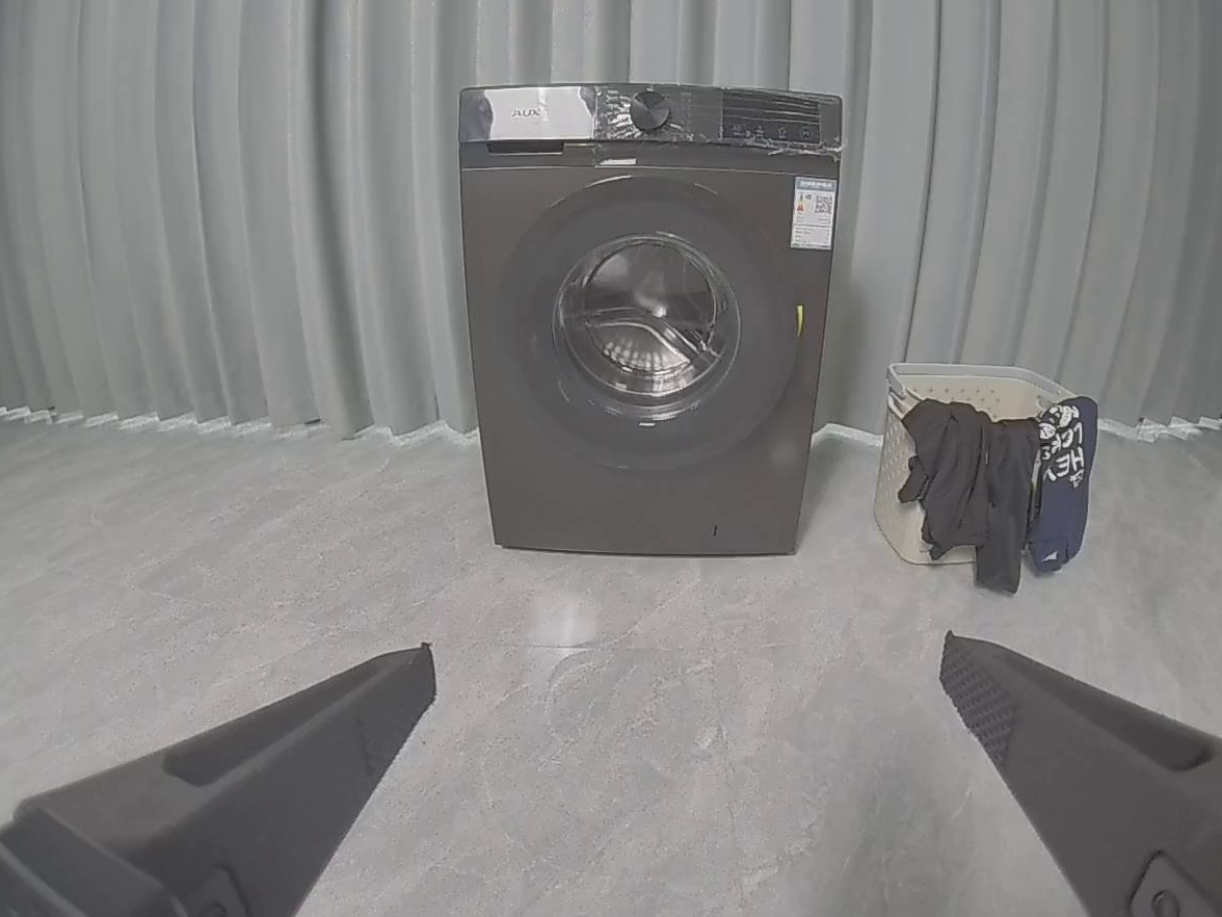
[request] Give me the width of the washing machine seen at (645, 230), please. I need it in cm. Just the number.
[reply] 57.9
